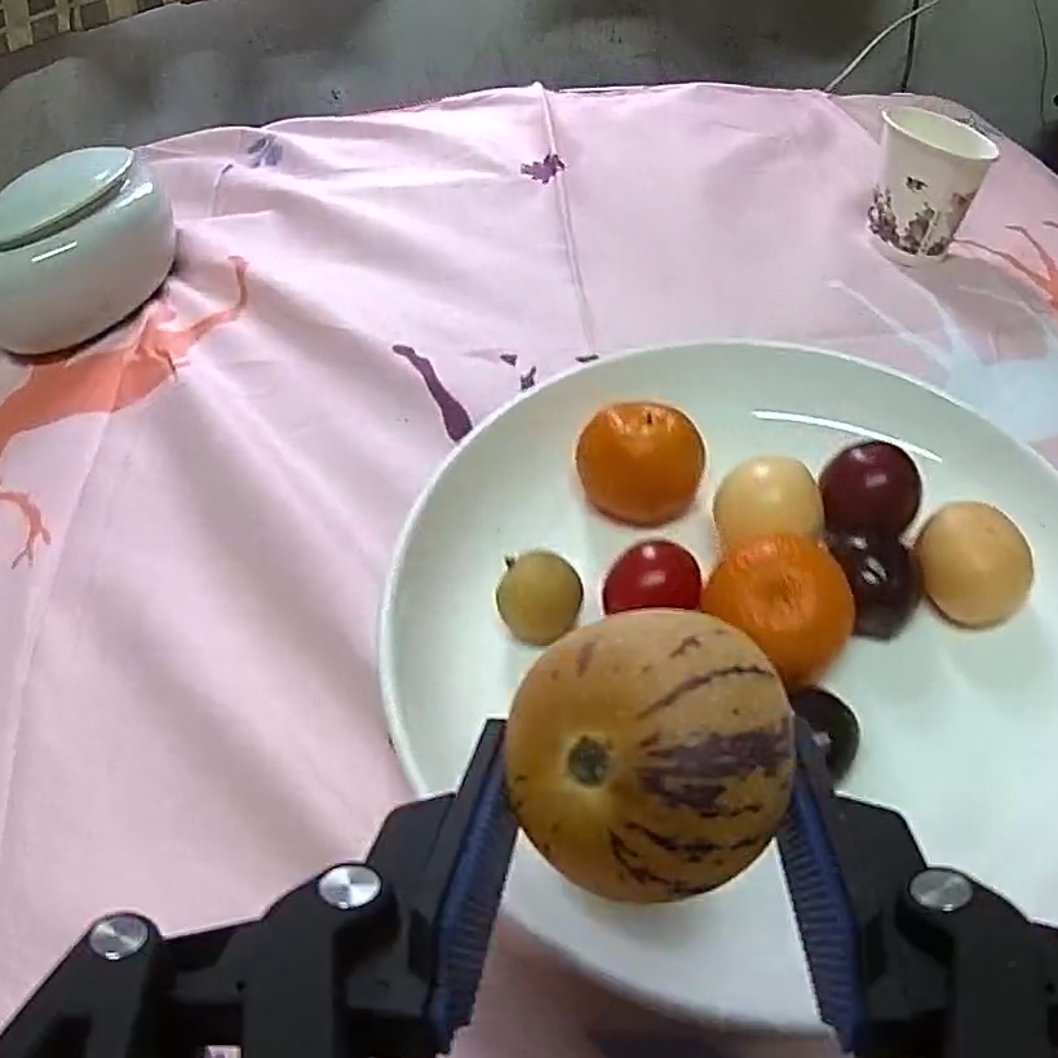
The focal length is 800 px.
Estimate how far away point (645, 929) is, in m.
0.191
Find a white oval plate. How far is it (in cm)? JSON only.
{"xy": [1018, 744], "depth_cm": 23.6}
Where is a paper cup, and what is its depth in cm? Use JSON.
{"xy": [933, 162], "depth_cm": 38.2}
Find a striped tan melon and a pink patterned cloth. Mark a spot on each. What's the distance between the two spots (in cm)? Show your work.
Striped tan melon: at (653, 727), depth ≈ 9.5 cm
Pink patterned cloth: at (63, 663), depth ≈ 23.1 cm
Gap in the image plane ≈ 21.3 cm
Depth gap = 23.1 − 9.5 = 13.6 cm
Distance = √(gap in the image plane² + depth gap²) = √(21.3² + 13.6²) = 25.3 cm
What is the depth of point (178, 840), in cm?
19.9
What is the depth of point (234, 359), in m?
0.345
